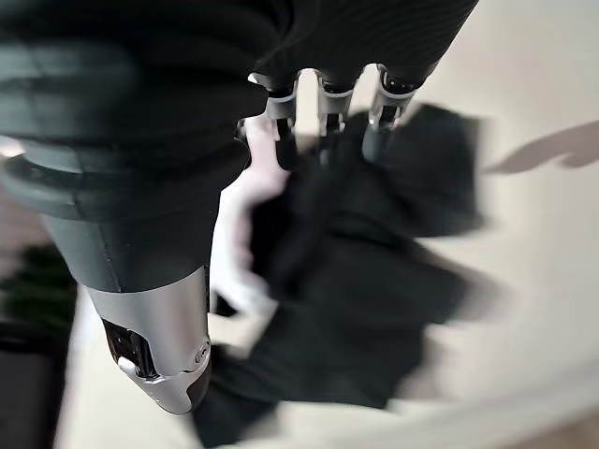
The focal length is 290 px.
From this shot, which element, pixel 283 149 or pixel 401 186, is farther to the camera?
pixel 401 186

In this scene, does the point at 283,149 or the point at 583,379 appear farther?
the point at 583,379

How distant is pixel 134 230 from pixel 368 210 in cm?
20.9

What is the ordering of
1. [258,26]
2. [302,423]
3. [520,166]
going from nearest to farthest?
[258,26]
[520,166]
[302,423]

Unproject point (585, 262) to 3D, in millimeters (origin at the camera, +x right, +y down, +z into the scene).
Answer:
(202, 16, 198)

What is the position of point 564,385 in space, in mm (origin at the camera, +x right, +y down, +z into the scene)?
(226, 119, 236)

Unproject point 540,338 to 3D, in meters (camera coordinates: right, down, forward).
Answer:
(0.187, 0.073, 0.217)

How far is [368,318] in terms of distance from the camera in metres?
0.241

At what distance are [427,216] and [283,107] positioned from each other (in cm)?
15.9

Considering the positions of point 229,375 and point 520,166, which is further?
point 229,375

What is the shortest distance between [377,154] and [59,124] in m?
0.174

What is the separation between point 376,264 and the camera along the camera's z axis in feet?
0.773

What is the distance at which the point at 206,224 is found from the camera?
6.3 centimetres

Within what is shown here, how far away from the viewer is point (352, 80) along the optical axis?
0.114 meters

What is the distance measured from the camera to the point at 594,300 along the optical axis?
0.201 metres

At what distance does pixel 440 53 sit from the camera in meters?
0.098

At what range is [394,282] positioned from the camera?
0.761 feet

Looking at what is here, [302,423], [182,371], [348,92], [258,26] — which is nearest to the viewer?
[258,26]

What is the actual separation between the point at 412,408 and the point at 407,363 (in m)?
0.048

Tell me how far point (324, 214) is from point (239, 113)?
19.2 centimetres

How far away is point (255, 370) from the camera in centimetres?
30.3

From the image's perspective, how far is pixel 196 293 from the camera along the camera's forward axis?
6.9 cm

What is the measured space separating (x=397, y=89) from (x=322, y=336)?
0.205 m
